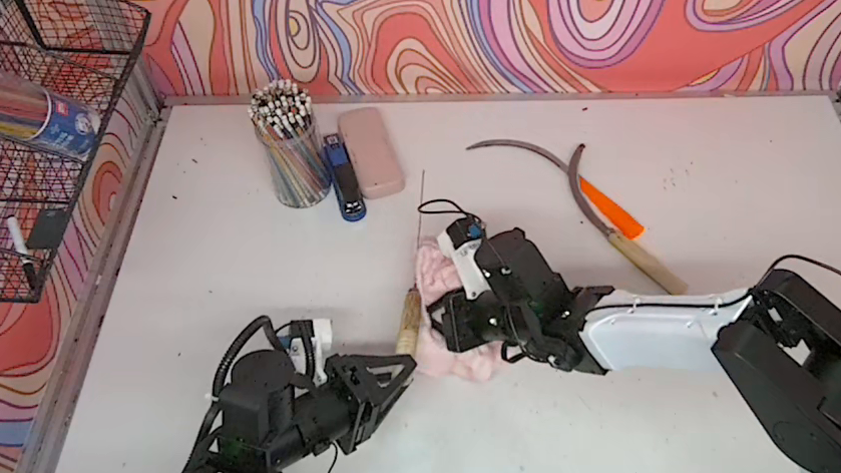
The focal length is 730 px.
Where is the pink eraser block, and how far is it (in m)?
(374, 149), 1.124 m
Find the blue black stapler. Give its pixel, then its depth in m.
(342, 172), 1.079 m
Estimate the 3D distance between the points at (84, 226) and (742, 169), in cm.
98.7
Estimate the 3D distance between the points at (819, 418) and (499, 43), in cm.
80.7
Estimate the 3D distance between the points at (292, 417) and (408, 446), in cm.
22.1
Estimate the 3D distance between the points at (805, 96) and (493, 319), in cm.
76.7
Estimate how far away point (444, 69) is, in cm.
123.0
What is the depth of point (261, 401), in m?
0.645
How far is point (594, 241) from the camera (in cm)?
105.7
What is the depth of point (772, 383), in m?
0.508
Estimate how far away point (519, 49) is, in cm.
119.8
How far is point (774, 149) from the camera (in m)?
1.166
